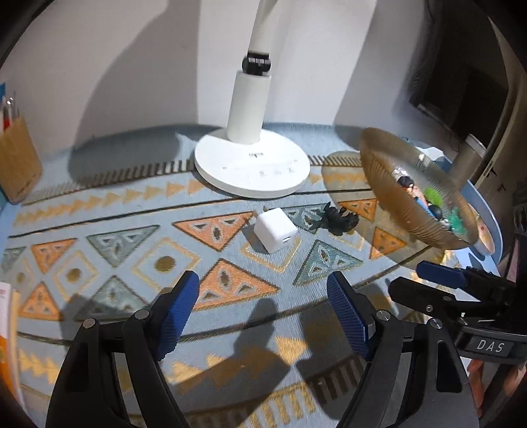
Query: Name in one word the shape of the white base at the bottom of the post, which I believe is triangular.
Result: Round
Query: What width must the gripper clear to close on the white charger cube located at 275,229? I need it in cm. Round it. Number only.
Result: 3
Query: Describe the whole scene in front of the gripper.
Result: A patterned surface with triangles and diamonds in orange, cream and dark tones holds a small white block and a small black object. Behind them is a round white base with an upright post, and to the right a tilted brown bowl holds several colourful items. Black gripper parts reach in from the bottom and right edges.
Query: Any idea how far the object located at 337,219 is from the white charger cube located at 275,229? I need it in cm. Round it. Number only.
Result: 8
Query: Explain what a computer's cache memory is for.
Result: It keeps frequently used data close to the processor so it can be reached faster.
Query: i need the depth for the object located at 337,219
I need it in cm. Round it. Number only.
Result: 21
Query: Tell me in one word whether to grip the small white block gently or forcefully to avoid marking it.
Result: Gently
Query: Depth of the white charger cube located at 275,229 from the viewer? I need it in cm. Round it. Number only.
Result: 17
